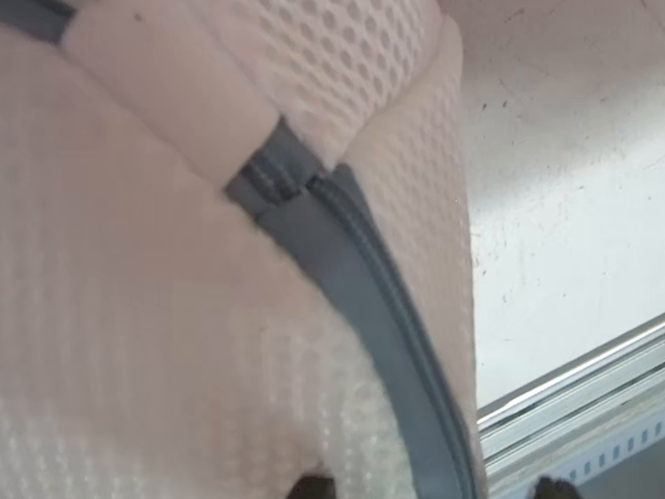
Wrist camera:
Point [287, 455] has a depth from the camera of 103 millimeters.
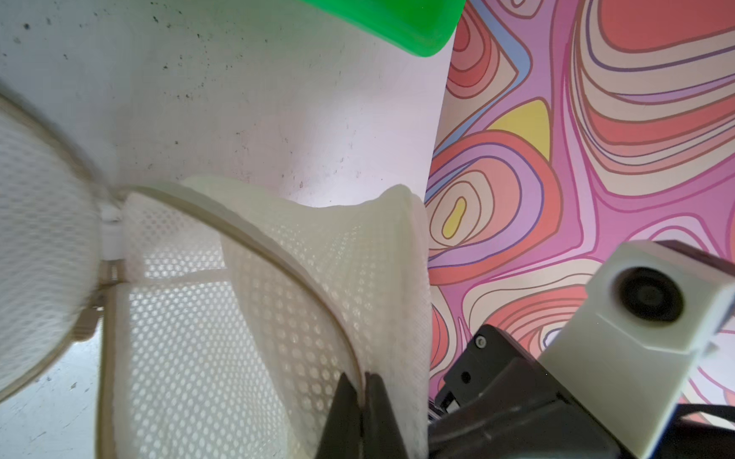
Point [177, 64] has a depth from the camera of 175 millimeters.
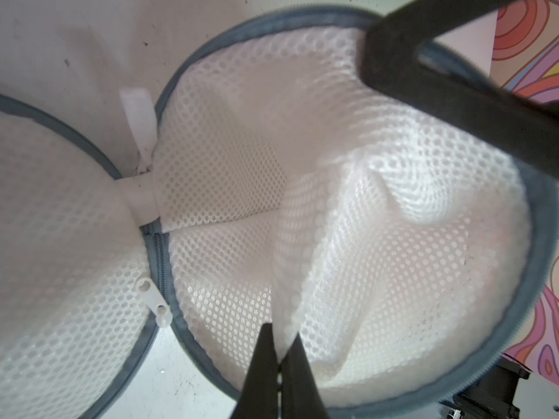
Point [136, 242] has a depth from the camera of 122 millimeters.
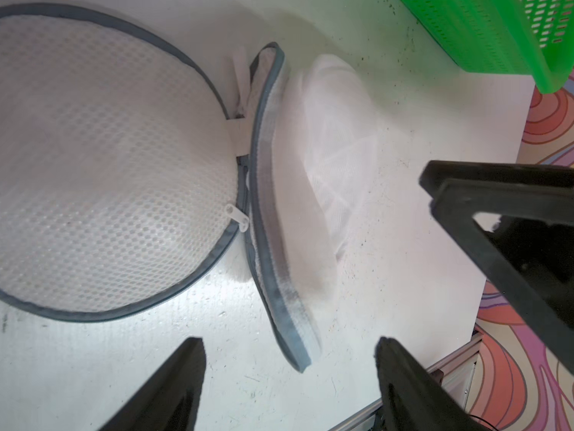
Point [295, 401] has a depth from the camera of 292 millimeters.
